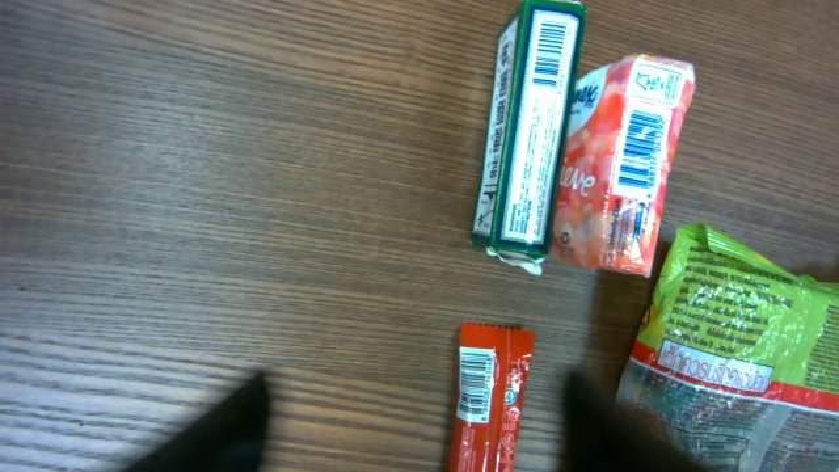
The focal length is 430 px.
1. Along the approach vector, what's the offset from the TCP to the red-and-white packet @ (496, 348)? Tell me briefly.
Looking down the gripper's axis, the fingertips are behind the red-and-white packet @ (496, 348) by 0.080 m.
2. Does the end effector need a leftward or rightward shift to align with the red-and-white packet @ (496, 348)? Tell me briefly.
To reach the red-and-white packet @ (496, 348), the hand has to go right.
